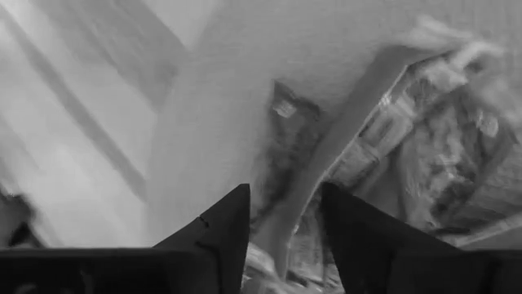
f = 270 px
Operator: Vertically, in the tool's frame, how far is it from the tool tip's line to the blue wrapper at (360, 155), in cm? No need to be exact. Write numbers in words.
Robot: Up: two centimetres
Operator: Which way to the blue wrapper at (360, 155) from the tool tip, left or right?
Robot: Right
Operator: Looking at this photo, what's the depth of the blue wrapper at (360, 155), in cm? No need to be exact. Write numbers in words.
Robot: Ten centimetres
